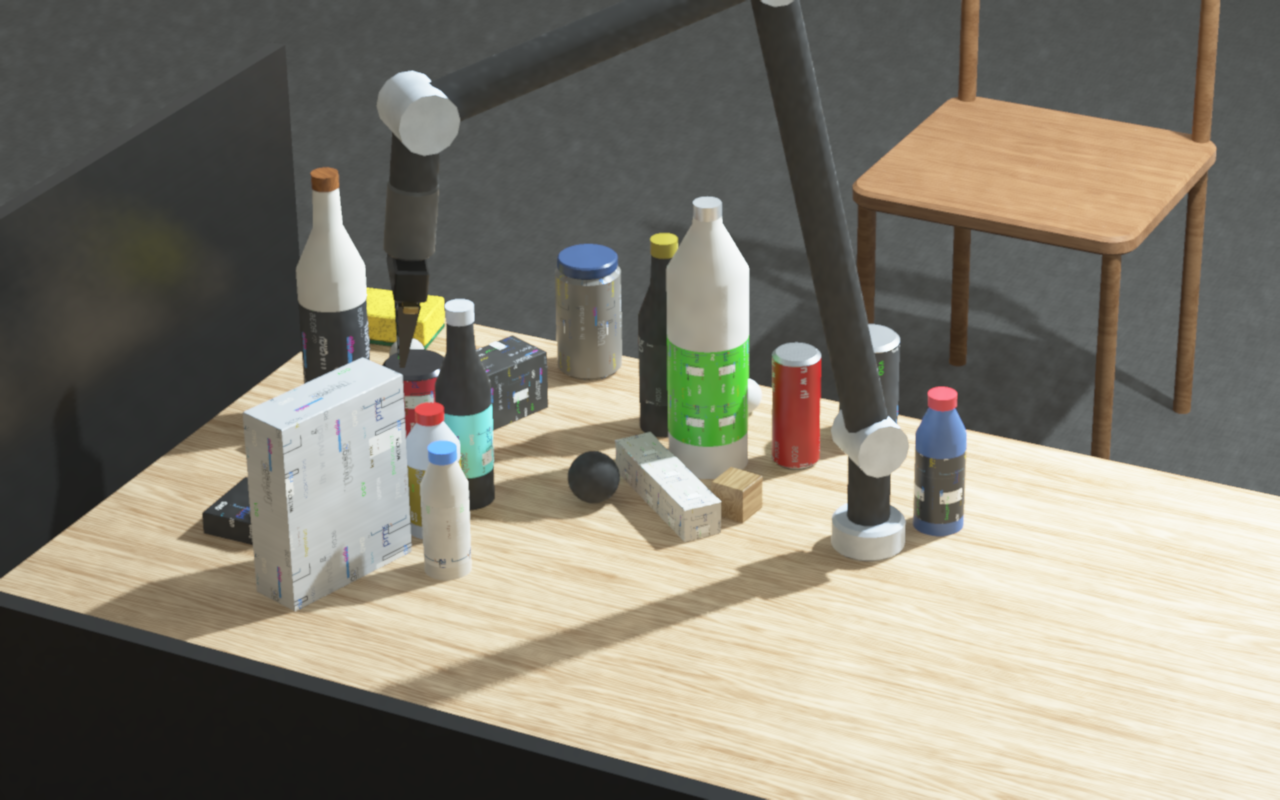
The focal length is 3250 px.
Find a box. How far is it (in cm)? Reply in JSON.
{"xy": [328, 483], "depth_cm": 329.5}
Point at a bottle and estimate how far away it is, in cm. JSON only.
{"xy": [940, 467], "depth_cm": 339.9}
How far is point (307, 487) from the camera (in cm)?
327.4
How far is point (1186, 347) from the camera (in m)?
5.050
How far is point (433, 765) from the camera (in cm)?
257.0
